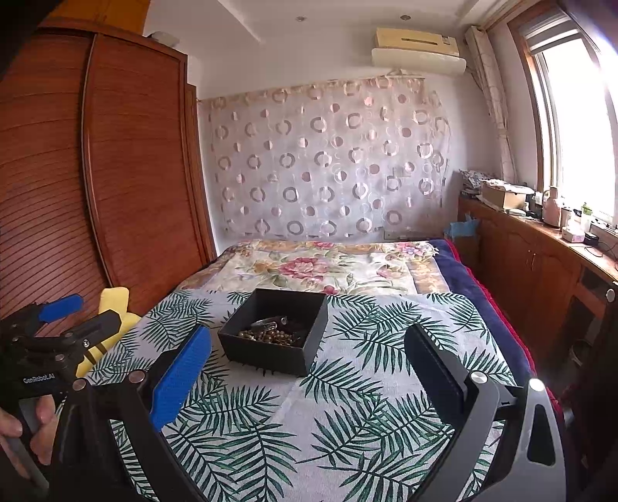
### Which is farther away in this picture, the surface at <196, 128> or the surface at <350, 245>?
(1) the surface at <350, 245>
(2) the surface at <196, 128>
2

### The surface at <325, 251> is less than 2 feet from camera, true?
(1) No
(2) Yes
1

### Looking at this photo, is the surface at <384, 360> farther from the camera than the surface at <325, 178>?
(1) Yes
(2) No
2

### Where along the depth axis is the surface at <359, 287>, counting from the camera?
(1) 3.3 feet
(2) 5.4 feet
1

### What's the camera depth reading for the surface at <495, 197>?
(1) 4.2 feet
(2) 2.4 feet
1

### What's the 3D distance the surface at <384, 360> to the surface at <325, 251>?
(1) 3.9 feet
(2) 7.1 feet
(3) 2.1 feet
1

